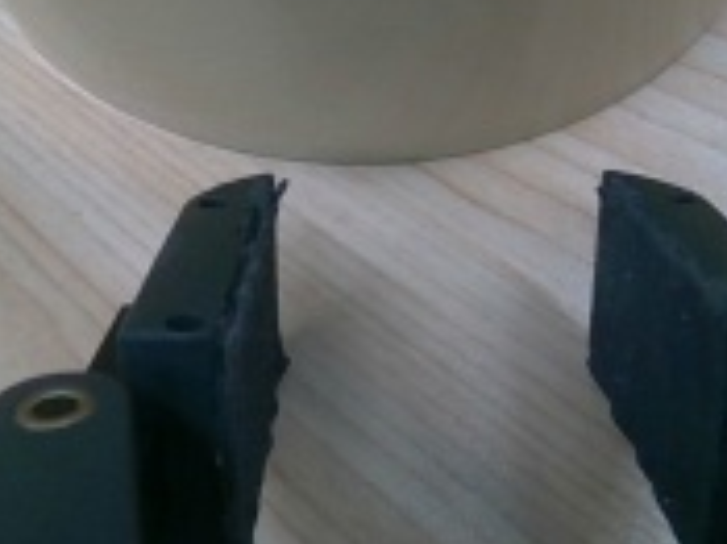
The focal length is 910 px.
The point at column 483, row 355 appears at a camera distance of 0.112 metres.
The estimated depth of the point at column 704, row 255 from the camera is 0.076 metres.
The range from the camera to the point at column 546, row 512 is 0.103 metres.
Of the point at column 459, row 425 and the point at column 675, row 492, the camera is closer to the point at column 675, row 492.
